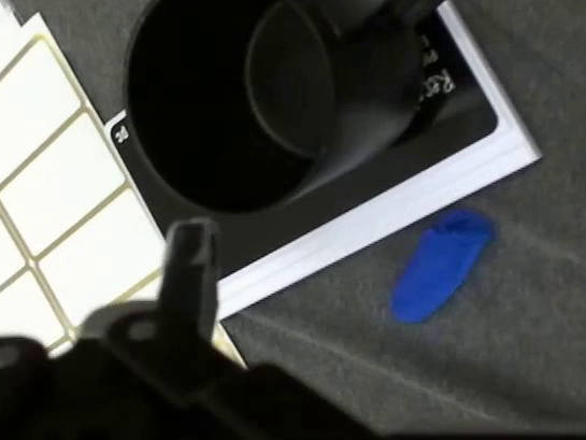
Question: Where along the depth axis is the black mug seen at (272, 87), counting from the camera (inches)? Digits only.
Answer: 13.3

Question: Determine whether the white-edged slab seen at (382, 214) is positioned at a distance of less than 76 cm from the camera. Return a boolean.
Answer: True

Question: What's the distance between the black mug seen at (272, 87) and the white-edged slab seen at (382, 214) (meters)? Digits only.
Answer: 0.082

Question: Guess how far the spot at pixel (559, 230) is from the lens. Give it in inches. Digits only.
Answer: 13.5

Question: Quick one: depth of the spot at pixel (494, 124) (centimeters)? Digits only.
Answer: 33.8

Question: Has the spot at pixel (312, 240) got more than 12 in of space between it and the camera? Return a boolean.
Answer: True

